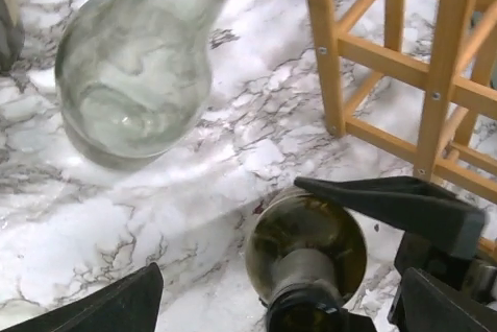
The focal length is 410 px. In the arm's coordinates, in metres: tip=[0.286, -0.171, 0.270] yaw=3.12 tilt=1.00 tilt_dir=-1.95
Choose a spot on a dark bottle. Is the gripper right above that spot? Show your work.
Dark bottle: at (304, 245)
Going straight down, the gripper lands at: (281, 277)
Offset right in the image ~ 0.041 m
Offset up in the image ~ 0.010 m
Image right, in the arm's axes = (cos(yaw), sin(yaw)) = (cos(3.12), sin(3.12)) = (-1.000, 0.022)
Image up, in the arm's axes = (-sin(yaw), cos(yaw)) = (-0.022, -1.000)
Move = offset right * image right + offset up * image up = 0.041 * (-1.000, 0.022) + 0.010 * (-0.022, -1.000) = (-0.041, -0.009) m
New position = tip + move = (0.286, -0.171) + (-0.041, -0.009) = (0.245, -0.180) m
Distance to move = sqrt((-0.041)**2 + (-0.009)**2) = 0.042 m
Lined up (within 0.02 m)? 0.042 >= 0.02, so no
